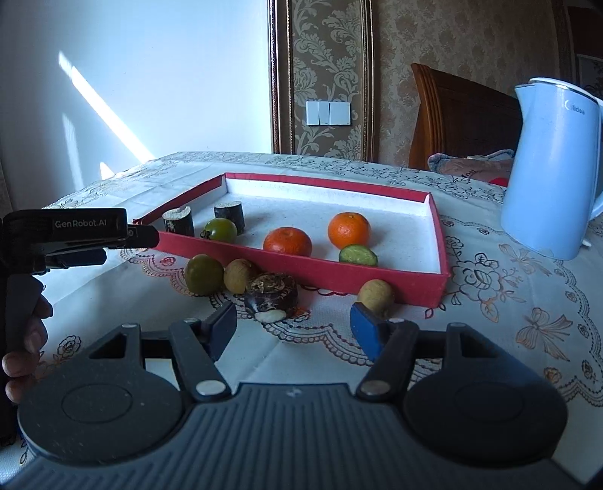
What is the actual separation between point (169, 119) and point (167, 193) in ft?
1.896

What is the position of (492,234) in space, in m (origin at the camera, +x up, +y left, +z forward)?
(0.007, -0.262, 0.303)

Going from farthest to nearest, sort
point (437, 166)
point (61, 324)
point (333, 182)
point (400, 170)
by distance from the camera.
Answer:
1. point (437, 166)
2. point (400, 170)
3. point (333, 182)
4. point (61, 324)

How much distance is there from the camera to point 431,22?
2.952 feet

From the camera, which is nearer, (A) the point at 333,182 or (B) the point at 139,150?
(A) the point at 333,182

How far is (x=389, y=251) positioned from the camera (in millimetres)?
277

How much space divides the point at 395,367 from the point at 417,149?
123.8 cm

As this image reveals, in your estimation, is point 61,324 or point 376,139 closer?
point 61,324

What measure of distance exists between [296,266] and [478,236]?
0.807 ft

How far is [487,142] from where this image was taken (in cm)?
112.9

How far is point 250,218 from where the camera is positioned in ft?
1.172

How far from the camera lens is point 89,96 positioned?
73.1 centimetres

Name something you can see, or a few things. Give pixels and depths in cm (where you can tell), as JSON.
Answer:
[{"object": "wooden chair", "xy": [464, 121], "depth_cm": 104.9}, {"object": "blue kettle", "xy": [550, 170]}, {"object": "lace-covered table", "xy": [528, 302]}]

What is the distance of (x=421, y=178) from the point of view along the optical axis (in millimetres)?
516

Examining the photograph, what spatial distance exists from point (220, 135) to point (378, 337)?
99.2 cm

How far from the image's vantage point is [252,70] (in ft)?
2.768

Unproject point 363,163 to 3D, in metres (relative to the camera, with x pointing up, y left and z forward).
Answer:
(0.172, -0.159, 0.609)

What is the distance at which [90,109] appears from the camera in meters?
0.754
